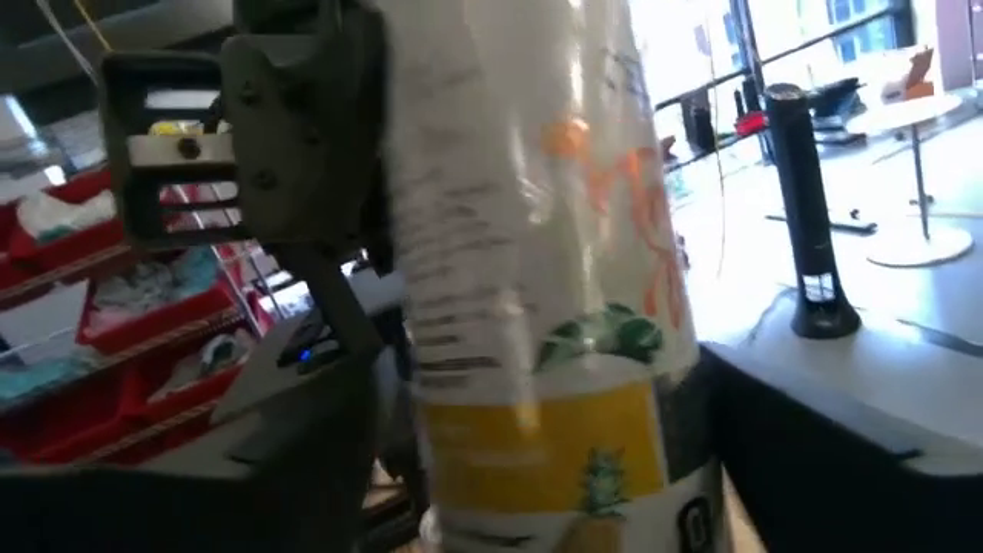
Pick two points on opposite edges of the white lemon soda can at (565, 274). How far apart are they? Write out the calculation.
Physical size ≈ 4.6 cm
Opposite edges: (408, 300), (677, 256)
Size in the image = √((677 - 408)² + (300 - 256)²) = 273 px
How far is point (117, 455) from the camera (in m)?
2.046
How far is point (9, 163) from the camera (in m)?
2.224
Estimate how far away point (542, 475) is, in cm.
7.4
